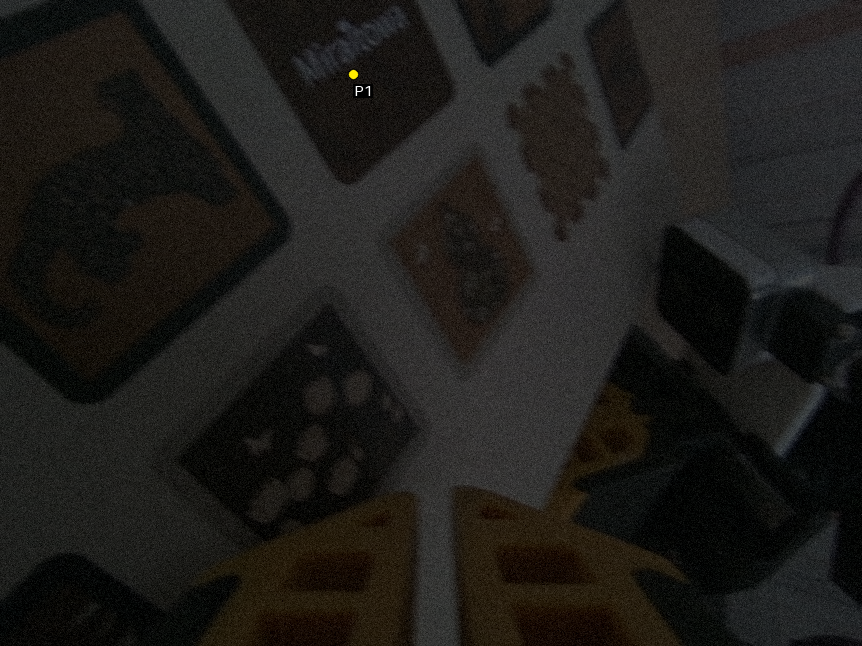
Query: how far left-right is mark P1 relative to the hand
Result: Left: 0.6 in.
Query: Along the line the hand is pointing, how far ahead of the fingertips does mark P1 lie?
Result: 1.4 in.
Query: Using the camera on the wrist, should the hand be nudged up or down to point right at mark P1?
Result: Up.
